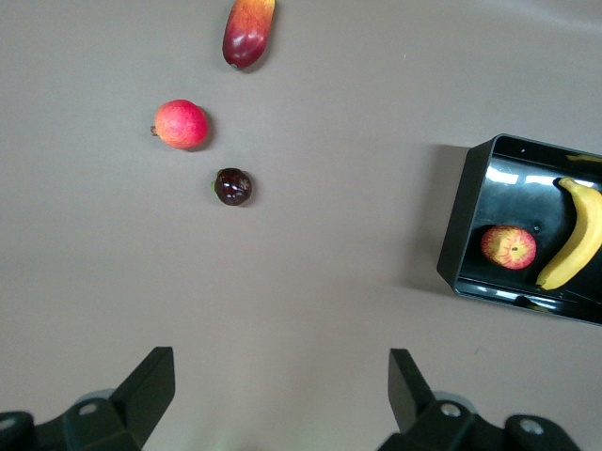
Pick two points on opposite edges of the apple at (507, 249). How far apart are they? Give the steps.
Actual size: about 6.6 cm
Edges: (502, 266), (515, 226)
Size in the image = sqrt((515 - 502)^2 + (266 - 226)^2) = 42 px
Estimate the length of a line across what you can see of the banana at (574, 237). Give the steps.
Actual size: about 16.3 cm
Edges: (564, 284), (586, 187)
Size in the image = sqrt((586 - 564)^2 + (284 - 187)^2) = 99 px
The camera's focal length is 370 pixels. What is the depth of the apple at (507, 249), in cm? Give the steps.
Distance from the camera = focal length * actual size / size in the image = 370 * 6.6 / 42 = 58.1 cm
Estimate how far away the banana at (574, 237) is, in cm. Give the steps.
Distance from the camera = focal length * actual size / size in the image = 370 * 16.3 / 99 = 60.9 cm
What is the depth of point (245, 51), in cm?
55.0
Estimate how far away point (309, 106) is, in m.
0.602
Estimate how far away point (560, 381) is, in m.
0.661
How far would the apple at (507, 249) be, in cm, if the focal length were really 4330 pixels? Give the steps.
Distance from the camera = focal length * actual size / size in the image = 4330 * 6.6 / 42 = 680.4 cm
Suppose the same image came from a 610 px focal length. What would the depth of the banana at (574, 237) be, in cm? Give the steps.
Distance from the camera = focal length * actual size / size in the image = 610 * 16.3 / 99 = 100.4 cm
